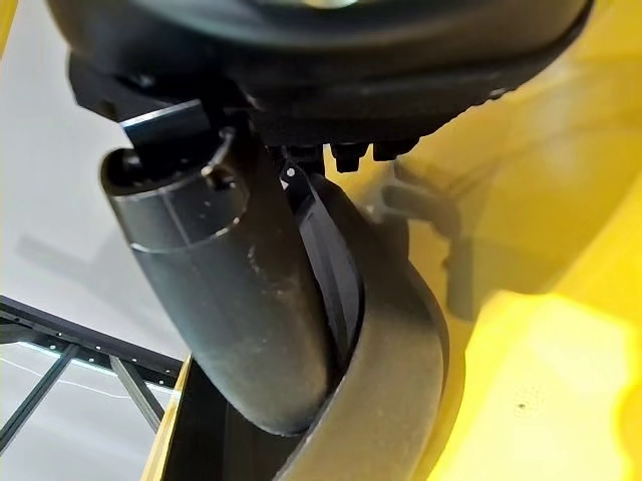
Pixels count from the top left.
The range from the camera to the spot at pixel (360, 459) is 2.4 inches.
The distance from the camera to the spot at pixel (321, 260) is 3.6 inches.
The image puts the spot at pixel (343, 285) at a depth of 3.2 inches.
From the lens, the spot at pixel (422, 423) is about 2.8 inches away.
In the comparison between the spot at pixel (538, 315) and the spot at pixel (530, 94), the closer to the camera is the spot at pixel (538, 315).
